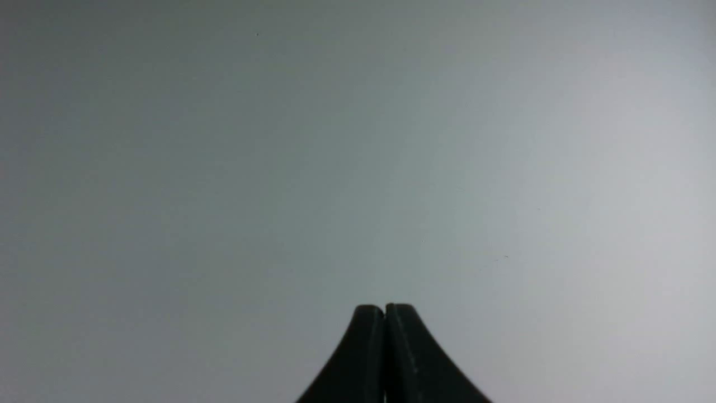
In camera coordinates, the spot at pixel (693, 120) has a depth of 0.375 metres.
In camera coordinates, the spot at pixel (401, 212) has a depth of 0.348 metres.
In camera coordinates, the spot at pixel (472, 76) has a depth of 0.372 metres.
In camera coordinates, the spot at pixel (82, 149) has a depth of 0.342 metres.
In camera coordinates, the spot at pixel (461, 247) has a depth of 0.347 metres.
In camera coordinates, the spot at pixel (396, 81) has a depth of 0.367 metres.
